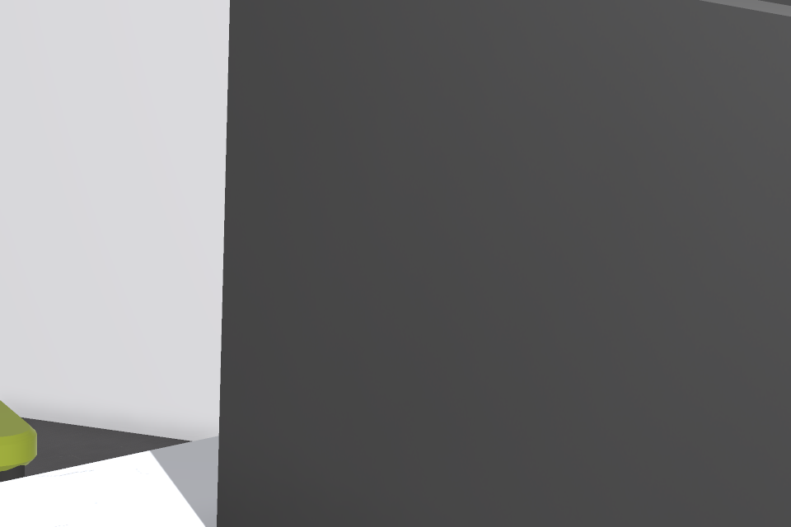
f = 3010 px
pixel (311,511) camera depth: 77 cm
pixel (603,278) camera depth: 66 cm
lens-to-pixel (192,314) distance: 432 cm
pixel (6,2) z distance from camera: 435 cm
less depth (pixel (413,500) vs pixel (727,403)): Pixel (727,403)
